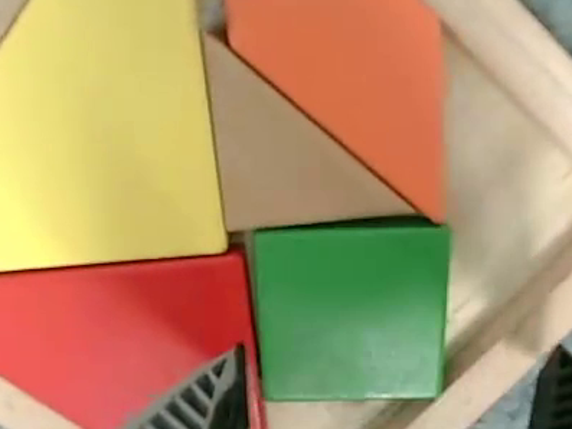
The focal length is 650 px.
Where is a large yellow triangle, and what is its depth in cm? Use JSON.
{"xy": [74, 124], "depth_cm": 11.1}
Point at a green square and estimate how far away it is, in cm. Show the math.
Location: (350, 311)
Opposite edges: (255, 315), (445, 307)
Apparent span = √((445 - 255)² + (315 - 307)²) = 190 px
Real span ≈ 3.6 cm
Distance from the camera = focal length × real span / apparent span = 650 × 3.6 / 190 = 12.3 cm
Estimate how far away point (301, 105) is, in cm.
11.2
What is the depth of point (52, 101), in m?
0.110
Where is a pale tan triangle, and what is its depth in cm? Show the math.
Location: (284, 160)
Opposite edges: (225, 221), (312, 121)
Apparent span = √((312 - 225)² + (221 - 121)²) = 133 px
Real span ≈ 2.4 cm
Distance from the camera = focal length × real span / apparent span = 650 × 2.4 / 133 = 11.7 cm
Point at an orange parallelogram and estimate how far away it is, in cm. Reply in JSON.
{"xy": [340, 53], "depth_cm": 10.9}
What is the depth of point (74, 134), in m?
0.112
